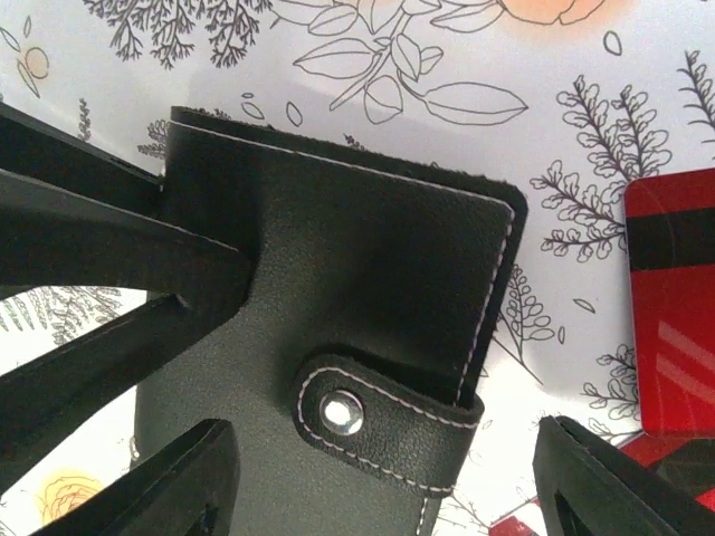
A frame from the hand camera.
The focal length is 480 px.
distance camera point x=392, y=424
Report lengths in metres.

0.097 m

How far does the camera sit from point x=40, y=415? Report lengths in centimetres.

7.5 cm

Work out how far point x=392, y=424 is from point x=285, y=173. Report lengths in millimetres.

56 mm

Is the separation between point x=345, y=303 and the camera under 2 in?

no

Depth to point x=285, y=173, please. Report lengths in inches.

3.9 in

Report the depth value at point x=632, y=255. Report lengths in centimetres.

9.3 cm

